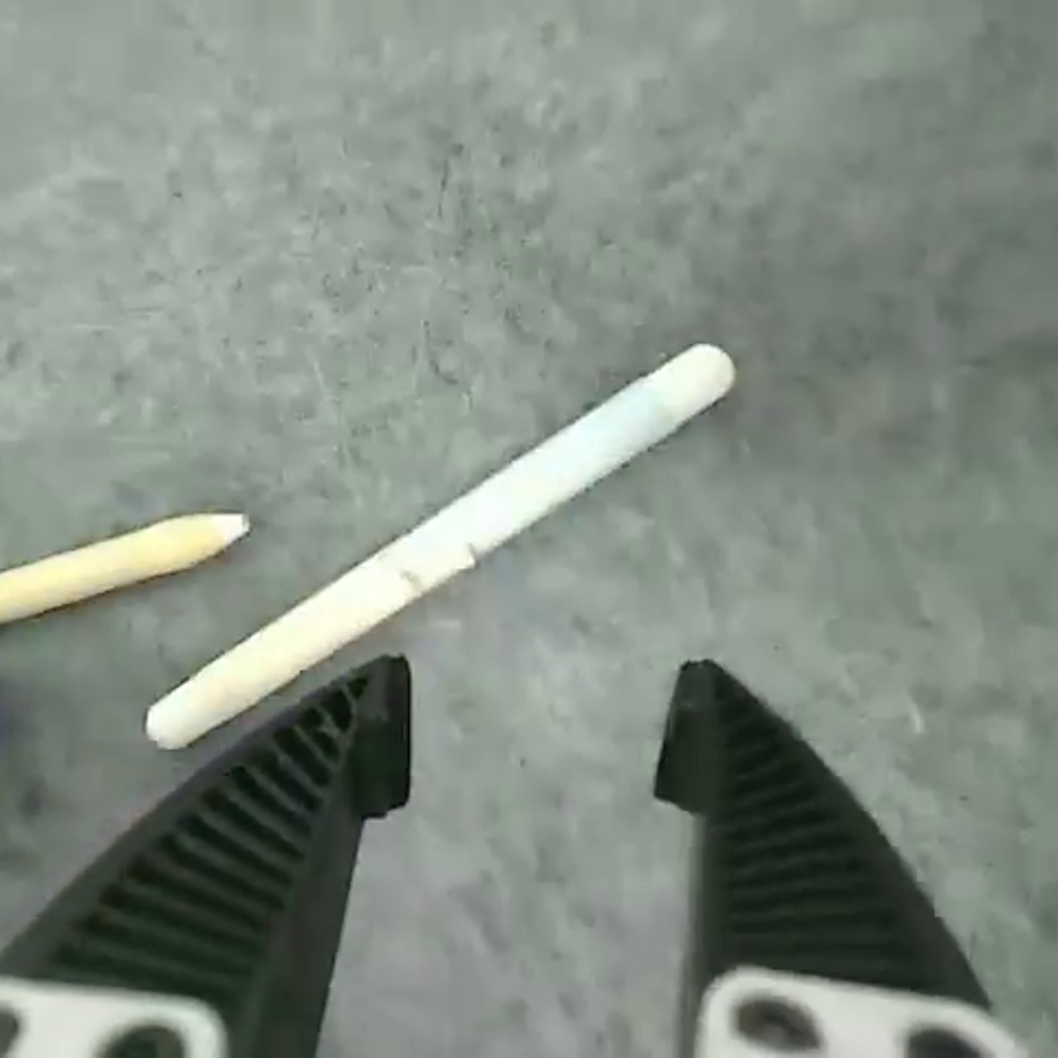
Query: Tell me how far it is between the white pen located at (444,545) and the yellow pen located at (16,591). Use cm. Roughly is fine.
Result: Close to 10 centimeters.
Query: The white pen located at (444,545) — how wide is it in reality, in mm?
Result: roughly 13 millimeters
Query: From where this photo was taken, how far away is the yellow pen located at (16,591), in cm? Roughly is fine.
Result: Approximately 23 centimeters.
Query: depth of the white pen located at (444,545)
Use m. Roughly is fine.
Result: Around 0.20 meters.
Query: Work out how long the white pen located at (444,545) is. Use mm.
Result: It measures roughly 146 millimeters.
